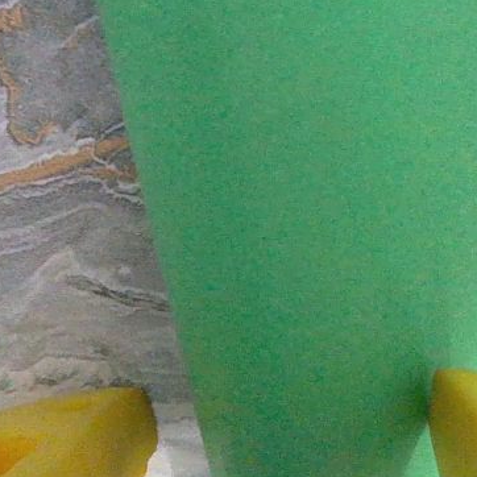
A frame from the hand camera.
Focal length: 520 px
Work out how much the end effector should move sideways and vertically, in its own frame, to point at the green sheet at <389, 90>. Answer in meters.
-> right 0.016 meters, up 0.054 meters
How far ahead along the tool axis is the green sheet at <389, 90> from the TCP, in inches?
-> 0.4 inches
